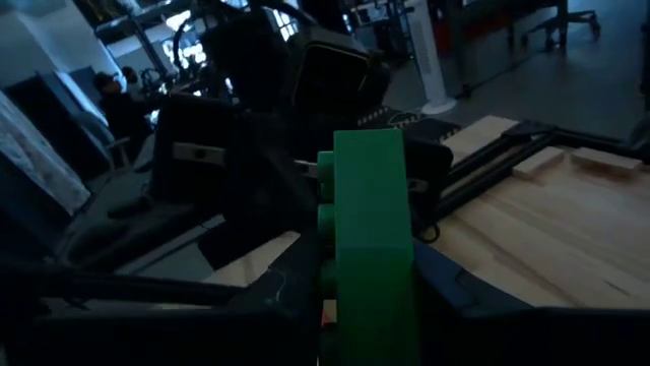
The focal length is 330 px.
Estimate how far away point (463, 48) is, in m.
2.750
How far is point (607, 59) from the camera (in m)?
2.413
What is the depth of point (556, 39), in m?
3.030
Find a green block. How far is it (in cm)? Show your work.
Position in the image: (376, 294)
Edge pixels: (336, 250), (411, 246)
Span in pixels = sqrt((411 - 336)^2 + (250 - 246)^2) = 75 px
Actual span ≈ 1.8 cm
Distance = focal length * actual span / span in pixels = 330 * 1.8 / 75 = 7.9 cm
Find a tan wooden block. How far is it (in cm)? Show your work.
Position in the image: (549, 157)
Edge pixels: (515, 176), (561, 149)
Span in pixels = sqrt((561 - 515)^2 + (176 - 149)^2) = 53 px
Actual span ≈ 8.2 cm
Distance = focal length * actual span / span in pixels = 330 * 8.2 / 53 = 51.1 cm
